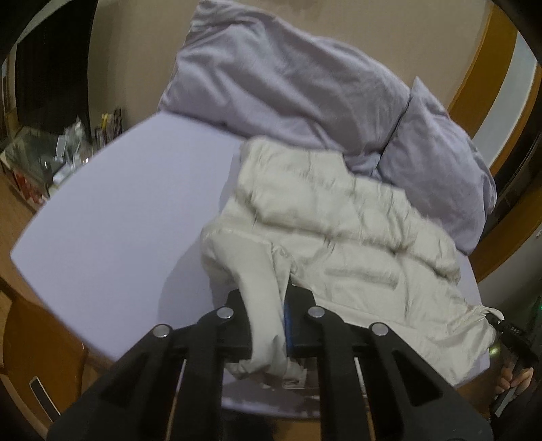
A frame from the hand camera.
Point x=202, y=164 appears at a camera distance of fifteen inches.
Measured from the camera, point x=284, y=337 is three inches away.
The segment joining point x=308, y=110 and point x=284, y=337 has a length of nineteen inches.
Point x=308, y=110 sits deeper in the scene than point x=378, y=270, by seven inches.
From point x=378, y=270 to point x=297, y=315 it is nine inches.
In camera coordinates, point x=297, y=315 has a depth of three inches.
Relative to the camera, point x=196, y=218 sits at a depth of eleven inches.
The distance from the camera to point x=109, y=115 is twenty-four inches.
